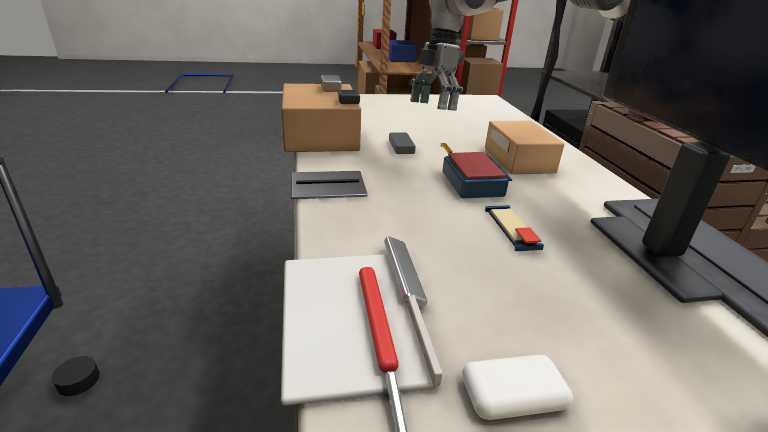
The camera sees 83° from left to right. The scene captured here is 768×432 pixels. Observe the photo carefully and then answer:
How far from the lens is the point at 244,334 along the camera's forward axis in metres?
1.648

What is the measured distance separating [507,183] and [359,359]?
0.629 metres

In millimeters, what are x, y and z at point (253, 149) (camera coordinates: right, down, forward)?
(-961, -489, 3229)

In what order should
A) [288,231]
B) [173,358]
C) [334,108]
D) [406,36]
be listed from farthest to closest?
[406,36] → [288,231] → [173,358] → [334,108]

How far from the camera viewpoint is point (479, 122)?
1602 millimetres

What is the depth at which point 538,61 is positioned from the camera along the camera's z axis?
6562 mm

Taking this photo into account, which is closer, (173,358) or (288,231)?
(173,358)

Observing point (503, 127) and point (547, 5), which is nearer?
point (503, 127)

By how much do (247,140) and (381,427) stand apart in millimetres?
3152

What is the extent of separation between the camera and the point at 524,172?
1206mm

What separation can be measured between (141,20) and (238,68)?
1.291m

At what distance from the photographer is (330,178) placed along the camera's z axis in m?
1.105

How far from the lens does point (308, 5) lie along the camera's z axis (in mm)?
5647

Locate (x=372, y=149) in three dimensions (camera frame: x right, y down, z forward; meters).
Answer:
(-0.034, -0.199, 1.314)

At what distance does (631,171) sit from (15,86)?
5410mm

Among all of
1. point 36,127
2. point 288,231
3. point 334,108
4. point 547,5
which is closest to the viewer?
point 334,108

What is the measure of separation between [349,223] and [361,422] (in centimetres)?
46.9

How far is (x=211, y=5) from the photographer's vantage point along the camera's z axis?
214.84 inches

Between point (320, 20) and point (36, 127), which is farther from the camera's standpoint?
point (320, 20)

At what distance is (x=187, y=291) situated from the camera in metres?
1.840

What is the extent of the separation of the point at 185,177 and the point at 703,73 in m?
2.705

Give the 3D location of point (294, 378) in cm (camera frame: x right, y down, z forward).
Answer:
(-11.6, 21.0, 56.8)

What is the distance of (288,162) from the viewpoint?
3057 mm
